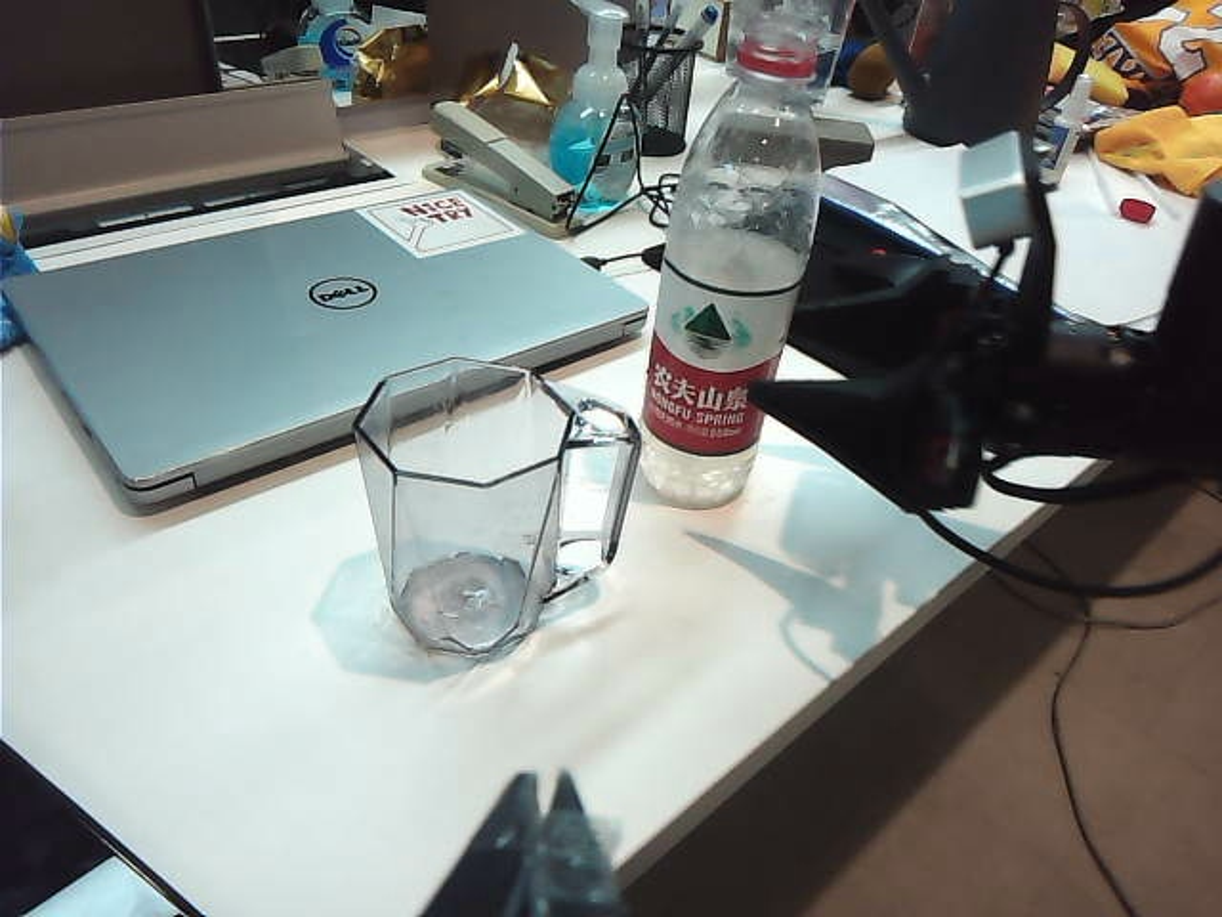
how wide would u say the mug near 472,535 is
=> The span of the mug near 472,535 from edge to edge is 10.2 centimeters.
